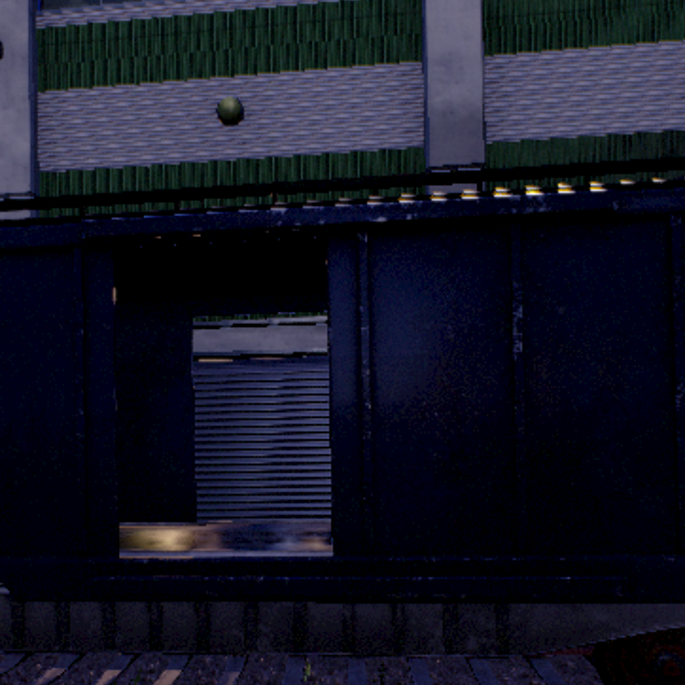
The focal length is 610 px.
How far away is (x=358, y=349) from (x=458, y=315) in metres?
0.94

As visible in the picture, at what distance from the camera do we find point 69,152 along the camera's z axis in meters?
11.5

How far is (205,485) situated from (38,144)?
7006mm

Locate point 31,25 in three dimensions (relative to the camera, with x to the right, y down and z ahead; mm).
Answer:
(-5736, -5655, 11764)

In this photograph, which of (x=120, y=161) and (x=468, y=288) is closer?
(x=468, y=288)

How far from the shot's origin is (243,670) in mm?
6838

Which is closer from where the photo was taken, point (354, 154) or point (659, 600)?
point (659, 600)

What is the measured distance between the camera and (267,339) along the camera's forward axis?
10839 millimetres

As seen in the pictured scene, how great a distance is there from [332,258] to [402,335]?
37.6 inches

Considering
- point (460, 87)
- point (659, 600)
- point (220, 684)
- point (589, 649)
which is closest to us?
point (659, 600)

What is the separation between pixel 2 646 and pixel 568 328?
240 inches

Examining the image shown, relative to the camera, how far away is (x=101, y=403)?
5.52 meters

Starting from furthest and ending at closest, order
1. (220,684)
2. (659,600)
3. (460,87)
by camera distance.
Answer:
(460,87) → (220,684) → (659,600)

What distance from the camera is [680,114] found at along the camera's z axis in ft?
37.6

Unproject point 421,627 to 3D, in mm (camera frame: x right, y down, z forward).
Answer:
(720, 2623, 5274)

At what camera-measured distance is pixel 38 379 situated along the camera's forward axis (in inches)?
219

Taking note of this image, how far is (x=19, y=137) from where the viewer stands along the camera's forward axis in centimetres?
1135

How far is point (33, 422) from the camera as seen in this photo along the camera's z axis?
18.0 ft

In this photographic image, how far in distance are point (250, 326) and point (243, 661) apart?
5.74 m

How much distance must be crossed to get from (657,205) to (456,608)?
3908 millimetres

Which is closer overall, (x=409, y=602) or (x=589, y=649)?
(x=409, y=602)

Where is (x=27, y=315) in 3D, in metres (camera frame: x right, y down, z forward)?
(-3.03, -0.24, 5.69)

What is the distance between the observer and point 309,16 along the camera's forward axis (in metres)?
11.9
